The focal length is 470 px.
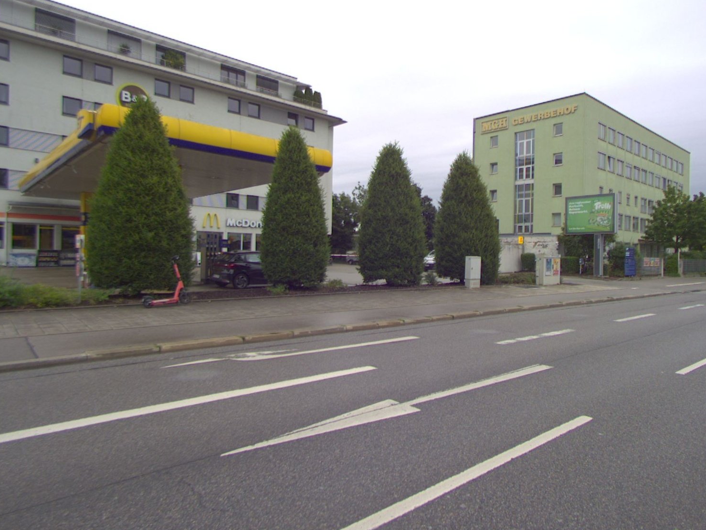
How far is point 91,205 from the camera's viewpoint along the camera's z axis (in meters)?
12.7

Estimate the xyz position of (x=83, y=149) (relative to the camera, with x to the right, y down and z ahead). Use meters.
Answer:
(-9.37, -3.89, 17.03)

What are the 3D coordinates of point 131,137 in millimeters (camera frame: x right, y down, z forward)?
(-5889, -3254, 12906)

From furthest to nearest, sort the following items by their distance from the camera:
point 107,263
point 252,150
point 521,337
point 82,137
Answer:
1. point 252,150
2. point 82,137
3. point 107,263
4. point 521,337

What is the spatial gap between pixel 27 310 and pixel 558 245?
1462 inches

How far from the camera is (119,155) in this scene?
1284 centimetres

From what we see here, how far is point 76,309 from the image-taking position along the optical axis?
36.7ft

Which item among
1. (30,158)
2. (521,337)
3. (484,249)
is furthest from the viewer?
(30,158)

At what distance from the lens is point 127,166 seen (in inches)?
499

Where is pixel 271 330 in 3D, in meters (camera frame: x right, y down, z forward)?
(-1.59, 1.25, 9.50)

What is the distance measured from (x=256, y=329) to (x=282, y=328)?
1.74 ft

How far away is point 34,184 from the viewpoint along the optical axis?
27.4 meters

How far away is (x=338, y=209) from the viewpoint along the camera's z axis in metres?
58.7

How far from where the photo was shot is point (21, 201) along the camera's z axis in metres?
33.2

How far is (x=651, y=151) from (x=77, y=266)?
71269mm

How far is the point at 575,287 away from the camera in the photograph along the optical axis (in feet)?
77.1

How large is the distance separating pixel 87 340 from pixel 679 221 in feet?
164

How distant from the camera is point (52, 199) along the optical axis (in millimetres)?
34233

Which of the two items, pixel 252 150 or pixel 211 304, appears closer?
pixel 211 304

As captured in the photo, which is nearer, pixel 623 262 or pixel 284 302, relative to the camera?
pixel 284 302

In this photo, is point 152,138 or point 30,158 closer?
point 152,138

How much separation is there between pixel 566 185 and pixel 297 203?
146 feet

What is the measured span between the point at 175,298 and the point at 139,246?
1.63m
